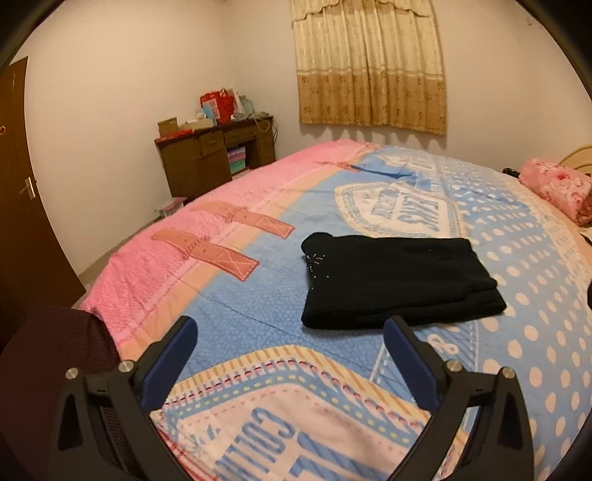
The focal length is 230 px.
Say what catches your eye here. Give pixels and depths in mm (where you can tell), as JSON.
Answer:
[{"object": "brown door", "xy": [18, 177]}, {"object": "dark wooden desk", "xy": [207, 158], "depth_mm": 1644}, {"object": "red bag", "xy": [218, 105], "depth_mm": 1899}, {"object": "blue dotted bedspread", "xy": [536, 296]}, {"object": "bed", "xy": [518, 259]}, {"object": "beige-and-gold patterned curtain", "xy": [370, 62]}]

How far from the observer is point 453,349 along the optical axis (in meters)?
0.194

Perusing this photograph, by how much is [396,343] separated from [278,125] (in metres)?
2.668

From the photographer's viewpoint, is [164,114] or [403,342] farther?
[164,114]

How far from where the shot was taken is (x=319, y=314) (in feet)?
0.787

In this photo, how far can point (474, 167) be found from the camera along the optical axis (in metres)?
0.906

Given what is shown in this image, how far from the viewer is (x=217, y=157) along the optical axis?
1.722 meters

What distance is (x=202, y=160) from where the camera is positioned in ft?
5.292

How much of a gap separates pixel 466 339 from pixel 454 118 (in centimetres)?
223.3

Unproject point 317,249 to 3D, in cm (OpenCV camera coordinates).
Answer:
(3.9, -0.5, 31.8)

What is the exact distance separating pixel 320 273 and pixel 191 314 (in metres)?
0.185

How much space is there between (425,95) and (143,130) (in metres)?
2.552

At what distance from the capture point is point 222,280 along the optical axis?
0.330 metres

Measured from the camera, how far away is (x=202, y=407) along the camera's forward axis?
195 mm

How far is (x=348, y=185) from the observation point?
588 mm

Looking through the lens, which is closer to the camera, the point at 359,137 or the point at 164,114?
the point at 164,114

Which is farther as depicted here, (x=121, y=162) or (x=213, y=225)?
(x=121, y=162)

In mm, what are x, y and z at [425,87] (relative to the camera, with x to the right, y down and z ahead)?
(1223, -1483, 1345)
